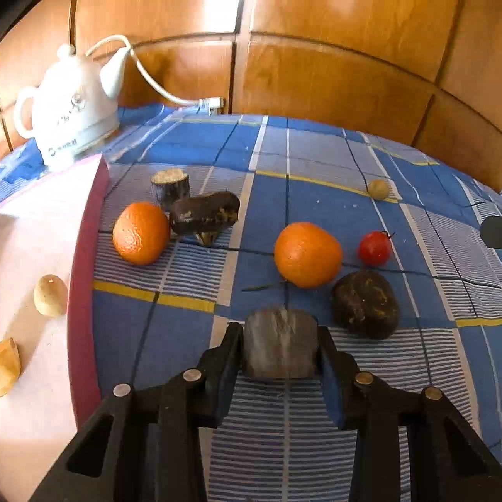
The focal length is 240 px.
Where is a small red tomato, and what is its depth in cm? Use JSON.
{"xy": [373, 248], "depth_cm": 16.1}
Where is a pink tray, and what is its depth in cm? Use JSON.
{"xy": [86, 271], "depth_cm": 11.3}
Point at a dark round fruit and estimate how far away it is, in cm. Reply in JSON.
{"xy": [364, 302], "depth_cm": 12.1}
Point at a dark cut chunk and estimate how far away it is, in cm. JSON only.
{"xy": [280, 349], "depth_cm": 8.9}
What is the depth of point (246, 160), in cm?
24.3
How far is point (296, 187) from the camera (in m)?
0.223
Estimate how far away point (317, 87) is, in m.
0.335
